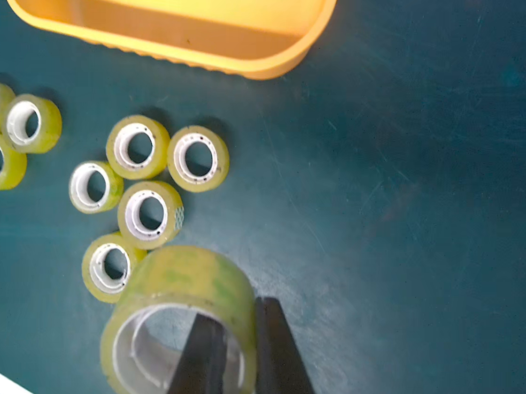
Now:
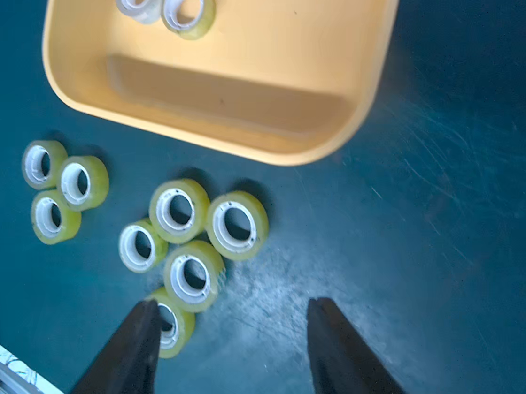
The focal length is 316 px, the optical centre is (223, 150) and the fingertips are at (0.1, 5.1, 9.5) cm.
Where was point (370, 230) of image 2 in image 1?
[325, 160]
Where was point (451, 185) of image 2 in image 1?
[395, 115]
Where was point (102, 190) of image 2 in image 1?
[53, 134]
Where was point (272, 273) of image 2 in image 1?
[231, 210]
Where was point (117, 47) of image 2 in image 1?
out of view
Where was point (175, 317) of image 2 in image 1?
[127, 258]
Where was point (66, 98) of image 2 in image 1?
[23, 13]
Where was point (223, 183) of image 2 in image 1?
[186, 120]
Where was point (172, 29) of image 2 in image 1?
out of view
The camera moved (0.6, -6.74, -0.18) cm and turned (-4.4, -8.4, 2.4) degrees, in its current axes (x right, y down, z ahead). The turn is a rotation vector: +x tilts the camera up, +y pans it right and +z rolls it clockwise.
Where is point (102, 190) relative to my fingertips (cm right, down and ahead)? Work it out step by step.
In image 1: (53, 134)
Lens distortion: small
Without the rotation = (53, 134) rotated by (4.4, 8.4, -2.4) degrees = (107, 117)
Disparity in y = 117 - 190 = -73 px
Pixels from centre = 117 - 150 = -33 px
Depth = (focal length * move down - pixels from centre * move ahead) / disparity = (316 * (-6.74) - (-33) * (-0.18)) / (-73) = (-2129.84 - 5.94) / (-73) = -2135.78 / (-73) = 29.3 cm
Right of the camera ≈ -11.2 cm
Down from the camera ≈ 3.5 cm
From the fingertips = (right, down, depth) - fingertips = (-11.2, 3.5, 29.3) - (0.1, 5.1, 9.5) = (-11.3, -1.6, 19.8) cm
Between the fingers? no
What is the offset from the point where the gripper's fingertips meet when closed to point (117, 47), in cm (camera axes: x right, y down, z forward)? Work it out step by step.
In image 1: out of view, so can't triangulate
Depth ≈ 29.0 cm
Right of the camera ≈ -9.7 cm
Down from the camera ≈ -8.8 cm
From the fingertips = (right, down, depth) - fingertips = (-9.7, -8.8, 29.0) - (0.1, 5.1, 9.5) = (-9.8, -13.9, 19.5) cm
Between the fingers? no
